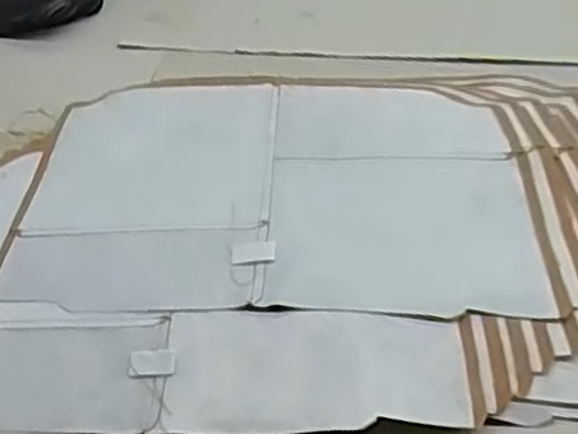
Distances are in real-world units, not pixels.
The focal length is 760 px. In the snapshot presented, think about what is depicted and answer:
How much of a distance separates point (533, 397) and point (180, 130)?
389 millimetres

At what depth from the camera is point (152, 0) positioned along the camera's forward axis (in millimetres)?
1016

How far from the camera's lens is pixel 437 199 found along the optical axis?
64.3cm

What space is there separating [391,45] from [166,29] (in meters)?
0.264

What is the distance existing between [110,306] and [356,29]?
0.537m

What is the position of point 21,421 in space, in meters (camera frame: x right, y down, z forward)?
(-0.183, 0.140, 0.489)

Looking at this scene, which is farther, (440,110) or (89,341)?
(440,110)

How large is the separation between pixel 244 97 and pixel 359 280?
11.03 inches

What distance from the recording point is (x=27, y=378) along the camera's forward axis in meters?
0.509

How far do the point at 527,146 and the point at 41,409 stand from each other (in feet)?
1.511

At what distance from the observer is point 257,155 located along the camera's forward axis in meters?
0.696

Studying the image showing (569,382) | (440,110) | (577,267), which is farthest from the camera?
(440,110)

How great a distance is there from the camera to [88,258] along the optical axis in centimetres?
60.0

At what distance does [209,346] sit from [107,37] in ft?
1.771

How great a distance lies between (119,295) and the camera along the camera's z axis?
22.16 inches

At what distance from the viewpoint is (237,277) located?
0.568 metres

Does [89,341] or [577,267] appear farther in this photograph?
[577,267]

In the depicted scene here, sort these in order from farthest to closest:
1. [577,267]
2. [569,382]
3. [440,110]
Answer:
[440,110], [577,267], [569,382]

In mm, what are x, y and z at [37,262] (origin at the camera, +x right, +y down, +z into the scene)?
(-207, 36, 602)

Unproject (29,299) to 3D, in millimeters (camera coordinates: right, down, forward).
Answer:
(-202, 63, 568)

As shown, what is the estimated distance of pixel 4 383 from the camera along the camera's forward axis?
19.96 inches

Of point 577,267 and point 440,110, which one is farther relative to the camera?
point 440,110

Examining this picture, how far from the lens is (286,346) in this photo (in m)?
0.520
